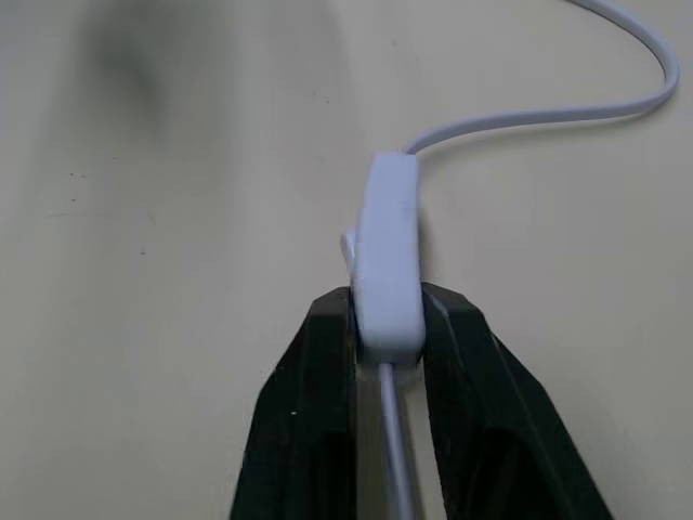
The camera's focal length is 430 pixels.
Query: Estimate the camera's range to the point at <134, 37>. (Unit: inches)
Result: approximately 7.5 inches
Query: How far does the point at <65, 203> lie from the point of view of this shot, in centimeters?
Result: approximately 14.3 centimeters
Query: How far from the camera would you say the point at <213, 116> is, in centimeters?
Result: approximately 16.4 centimeters
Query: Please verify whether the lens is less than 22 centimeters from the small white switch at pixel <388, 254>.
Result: yes
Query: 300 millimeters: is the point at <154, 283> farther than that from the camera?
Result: no
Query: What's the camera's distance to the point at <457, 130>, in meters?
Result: approximately 0.154 meters
